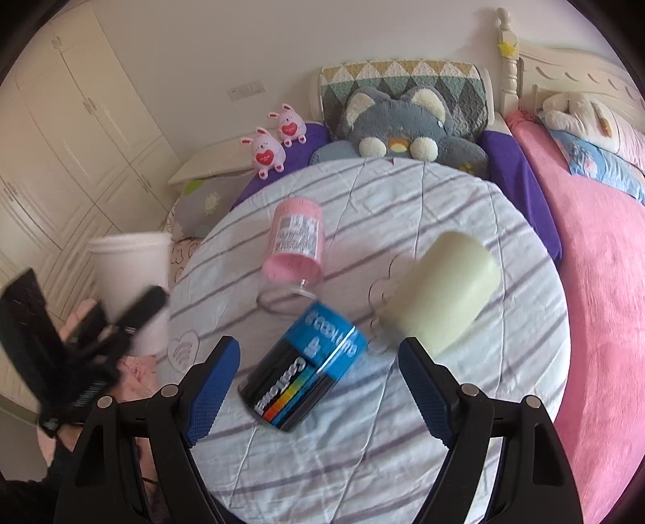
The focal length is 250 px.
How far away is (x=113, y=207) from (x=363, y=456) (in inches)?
79.20

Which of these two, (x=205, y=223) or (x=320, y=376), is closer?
(x=320, y=376)

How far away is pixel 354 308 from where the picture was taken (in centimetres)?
26.4

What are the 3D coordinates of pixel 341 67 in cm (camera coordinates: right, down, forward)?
(10.2, -89.2, 77.7)

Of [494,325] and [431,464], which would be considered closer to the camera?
[431,464]

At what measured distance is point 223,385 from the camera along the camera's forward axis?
93 mm

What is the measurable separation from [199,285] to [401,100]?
2.783 feet

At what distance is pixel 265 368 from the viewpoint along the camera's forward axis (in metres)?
0.195

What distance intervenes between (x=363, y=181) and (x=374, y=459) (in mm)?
380

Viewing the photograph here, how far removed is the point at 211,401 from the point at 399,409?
17.6cm

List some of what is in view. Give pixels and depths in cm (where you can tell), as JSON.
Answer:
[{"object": "pink labelled glass cup", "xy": [294, 244]}, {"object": "rainbow label", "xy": [306, 369], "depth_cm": 18.5}, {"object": "white paper cup", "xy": [131, 278], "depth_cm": 13.9}, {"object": "pale cream cylindrical cup", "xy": [442, 292], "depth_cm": 17.8}, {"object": "striped cloth", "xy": [376, 457], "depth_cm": 17.2}, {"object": "grey cat plush", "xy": [407, 129], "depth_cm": 69.2}]

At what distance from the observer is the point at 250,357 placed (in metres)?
0.263

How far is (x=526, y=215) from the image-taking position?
402mm

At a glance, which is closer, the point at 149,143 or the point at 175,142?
the point at 149,143

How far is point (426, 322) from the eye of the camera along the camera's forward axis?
176 mm

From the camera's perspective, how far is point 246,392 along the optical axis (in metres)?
0.184

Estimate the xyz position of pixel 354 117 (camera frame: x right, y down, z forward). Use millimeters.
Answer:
(137, -586, 775)

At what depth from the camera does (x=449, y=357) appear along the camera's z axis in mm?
203
